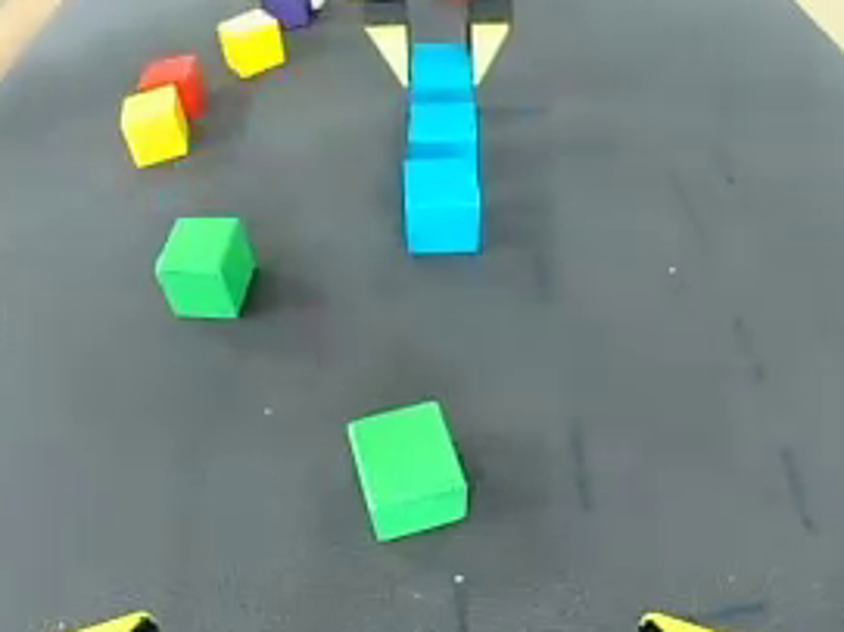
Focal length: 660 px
Q: Someone behind the camera has a finger on the red cube at (175, 73). Should I tell them to slide it left or right to reach the green cube at (406, 456)?
[A] right
[B] left
A: [A]
Q: Suppose the green cube at (406, 456) gets towed away from the red cube at (175, 73). Which side of the green cube at (406, 456) is at the back, left or right?
[A] left
[B] right
A: [A]
Q: If the yellow cube at (253, 42) were pushed to the left in the image, would it end up nearer the photo's centre?
[A] yes
[B] no
A: [B]
Q: Flicking between left and right images of a stereo camera here, which would appear to jump less: the green cube at (406, 456) or the red cube at (175, 73)?
[A] the green cube
[B] the red cube
A: [B]
Q: If a sonar at the camera pinged, whose echo would come back first, the green cube at (406, 456) or the yellow cube at (253, 42)?
[A] the green cube
[B] the yellow cube
A: [A]
